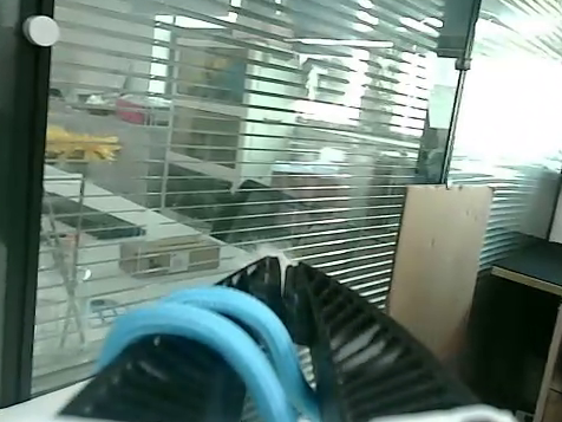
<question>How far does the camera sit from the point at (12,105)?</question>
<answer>58.1 cm</answer>
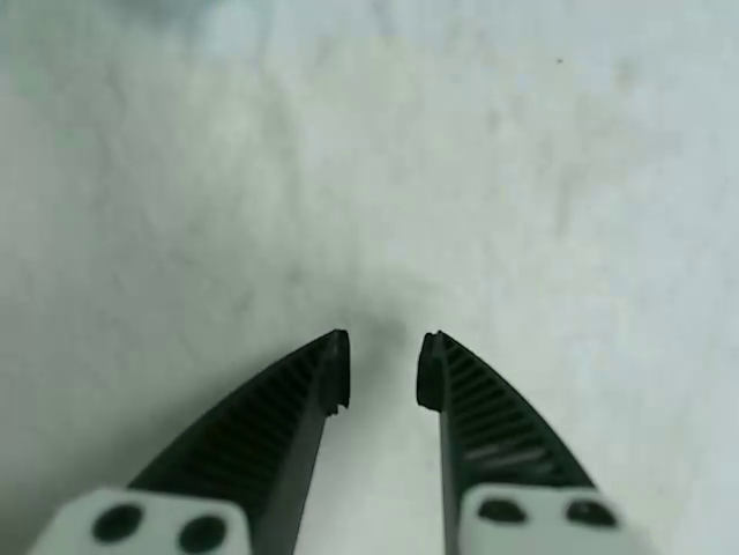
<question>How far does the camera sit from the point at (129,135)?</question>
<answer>14.0 cm</answer>
